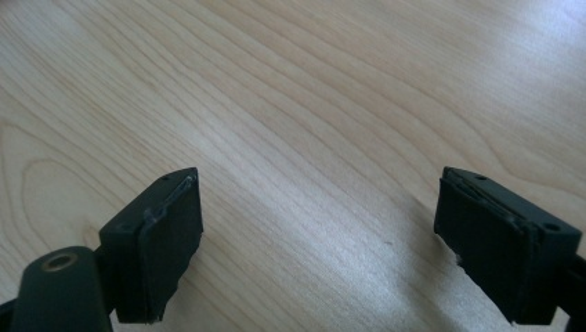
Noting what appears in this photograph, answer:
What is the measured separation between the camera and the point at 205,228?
0.354 ft

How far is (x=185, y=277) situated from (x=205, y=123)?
63mm

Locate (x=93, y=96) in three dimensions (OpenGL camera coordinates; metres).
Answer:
(-0.092, 0.032, -0.138)

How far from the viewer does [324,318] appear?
0.094m

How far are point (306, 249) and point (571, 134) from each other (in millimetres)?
119

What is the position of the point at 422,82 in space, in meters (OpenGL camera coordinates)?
(0.060, 0.038, -0.137)

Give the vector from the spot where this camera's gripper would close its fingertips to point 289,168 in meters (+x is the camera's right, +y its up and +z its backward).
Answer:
(-0.010, 0.006, -0.006)

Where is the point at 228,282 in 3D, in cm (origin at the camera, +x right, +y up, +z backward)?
(-2.1, -3.9, -9.9)

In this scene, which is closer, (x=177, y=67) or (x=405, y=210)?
(x=405, y=210)

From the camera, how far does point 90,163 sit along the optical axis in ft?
0.398

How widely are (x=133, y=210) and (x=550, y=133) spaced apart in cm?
15.5

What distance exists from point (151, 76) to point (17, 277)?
0.094 m

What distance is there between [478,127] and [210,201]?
0.371 ft

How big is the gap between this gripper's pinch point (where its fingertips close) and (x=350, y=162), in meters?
0.017

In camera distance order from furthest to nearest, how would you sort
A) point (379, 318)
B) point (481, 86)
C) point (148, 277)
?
point (481, 86)
point (379, 318)
point (148, 277)

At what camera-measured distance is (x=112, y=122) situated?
5.15 inches

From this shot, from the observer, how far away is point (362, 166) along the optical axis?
4.65 inches

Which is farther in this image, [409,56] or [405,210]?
[409,56]

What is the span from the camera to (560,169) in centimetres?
11.6

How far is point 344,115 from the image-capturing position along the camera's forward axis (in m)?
0.130

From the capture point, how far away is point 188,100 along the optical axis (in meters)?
0.136

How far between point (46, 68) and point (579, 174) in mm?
240

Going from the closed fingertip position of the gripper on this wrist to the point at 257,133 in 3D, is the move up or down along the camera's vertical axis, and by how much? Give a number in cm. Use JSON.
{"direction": "up", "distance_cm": 2.0}

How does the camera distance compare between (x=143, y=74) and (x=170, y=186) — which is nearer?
(x=170, y=186)

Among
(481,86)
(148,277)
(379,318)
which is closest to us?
(148,277)

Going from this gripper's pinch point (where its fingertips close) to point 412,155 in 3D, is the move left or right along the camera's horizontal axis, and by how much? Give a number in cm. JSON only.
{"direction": "right", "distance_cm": 3.9}

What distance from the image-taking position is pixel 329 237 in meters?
0.106
